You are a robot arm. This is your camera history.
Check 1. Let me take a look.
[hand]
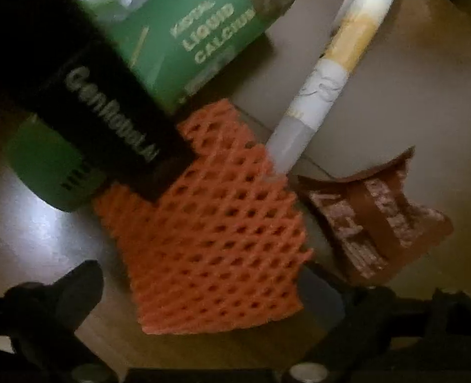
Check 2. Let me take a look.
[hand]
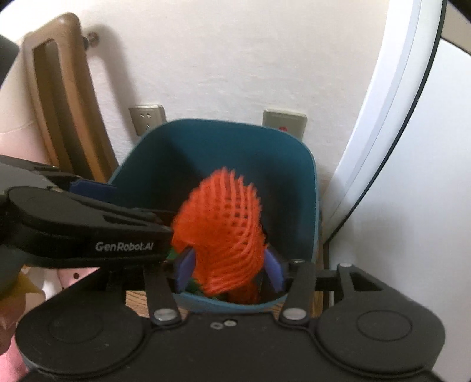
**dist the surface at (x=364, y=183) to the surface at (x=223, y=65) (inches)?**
about 14.5 inches

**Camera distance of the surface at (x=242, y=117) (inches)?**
about 19.1 inches

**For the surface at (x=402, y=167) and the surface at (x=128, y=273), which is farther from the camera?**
the surface at (x=402, y=167)

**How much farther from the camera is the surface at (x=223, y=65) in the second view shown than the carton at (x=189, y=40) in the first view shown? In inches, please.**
8.8 inches

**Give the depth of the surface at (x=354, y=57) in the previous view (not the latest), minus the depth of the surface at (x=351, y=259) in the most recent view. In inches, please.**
-8.4 inches

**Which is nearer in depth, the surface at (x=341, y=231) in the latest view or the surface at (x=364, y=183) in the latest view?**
the surface at (x=364, y=183) in the latest view

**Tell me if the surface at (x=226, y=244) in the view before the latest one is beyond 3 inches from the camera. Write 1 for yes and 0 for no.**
1

